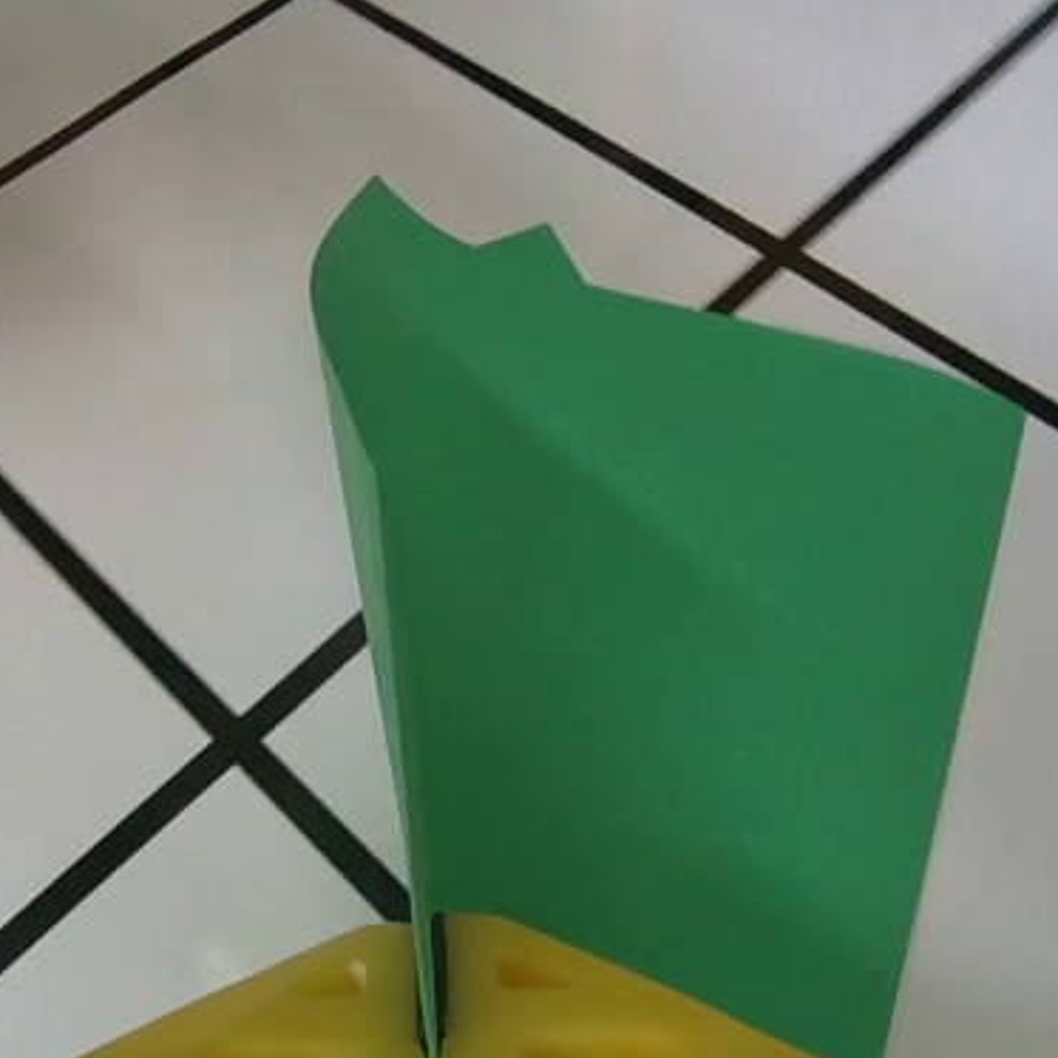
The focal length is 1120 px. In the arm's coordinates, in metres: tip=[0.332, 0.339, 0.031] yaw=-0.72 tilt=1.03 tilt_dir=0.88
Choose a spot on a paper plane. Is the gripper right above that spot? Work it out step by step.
Paper plane: at (667, 619)
Spot straight below the gripper: (446, 1032)
Offset right in the picture ~ 0.026 m
Offset up in the picture ~ 0.043 m
Picture right, in the arm's axes = (cos(yaw), sin(yaw)) = (cos(-0.72), sin(-0.72)) = (0.752, -0.659)
Picture up, in the arm's axes = (-sin(yaw), cos(yaw)) = (0.659, 0.752)
Move = offset right * picture right + offset up * picture up = 0.026 * (0.752, -0.659) + 0.043 * (0.659, 0.752) = (0.048, 0.015) m
New position = tip + move = (0.332, 0.339) + (0.048, 0.015) = (0.380, 0.354) m
Distance to move = sqrt(0.048**2 + 0.015**2) = 0.050 m
Lined up (within 0.02 m)? 0.050 >= 0.02, so no
